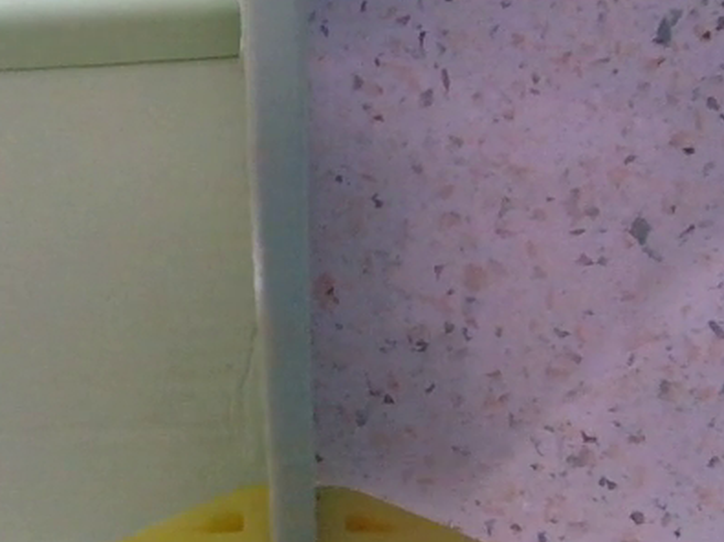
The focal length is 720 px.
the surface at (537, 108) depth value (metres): 0.12
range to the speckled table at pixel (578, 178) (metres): 0.12
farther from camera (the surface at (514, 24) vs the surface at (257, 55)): surface at (514, 24)
